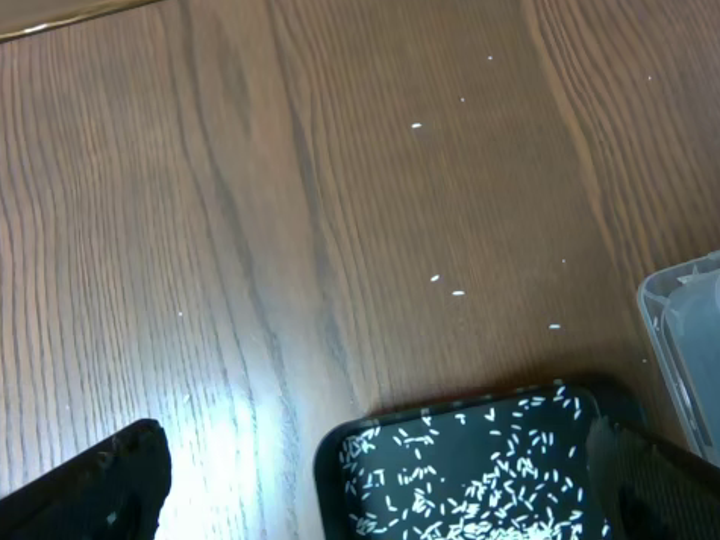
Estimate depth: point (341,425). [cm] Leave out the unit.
31.6
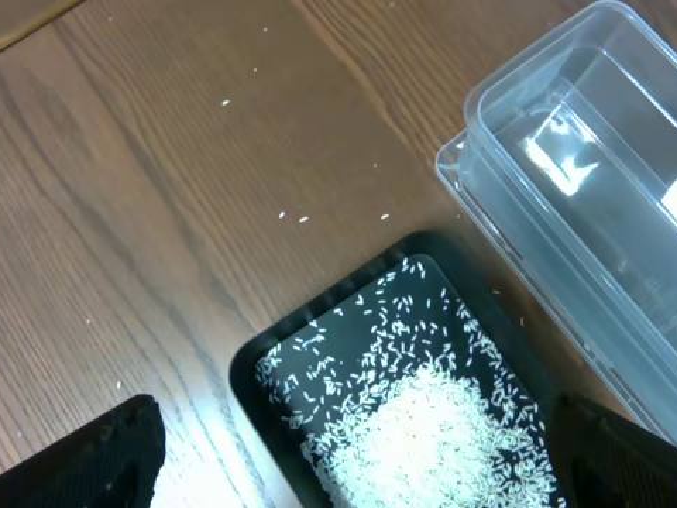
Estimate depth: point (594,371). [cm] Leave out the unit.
34.7
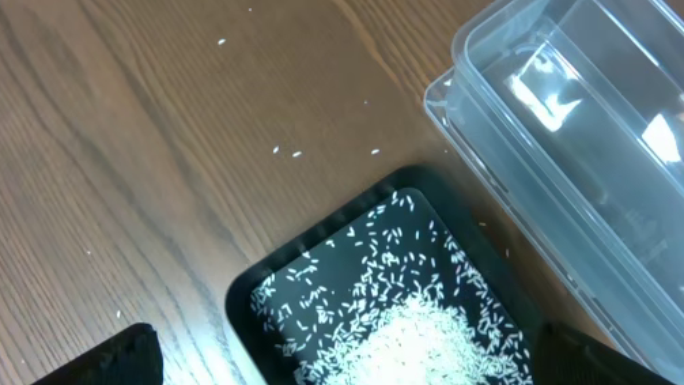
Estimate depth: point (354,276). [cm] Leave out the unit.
35.9
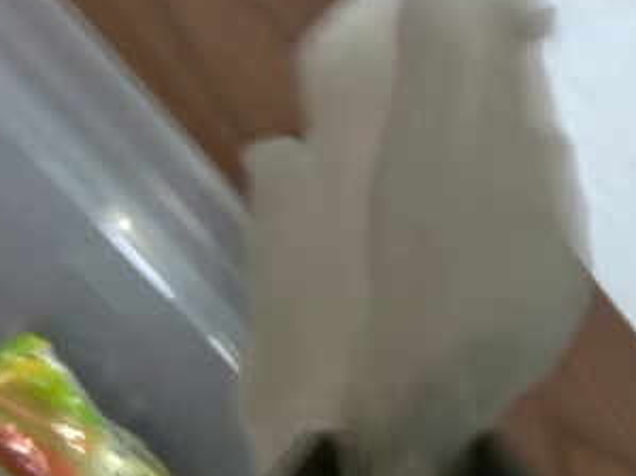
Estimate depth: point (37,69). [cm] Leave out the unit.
32.2
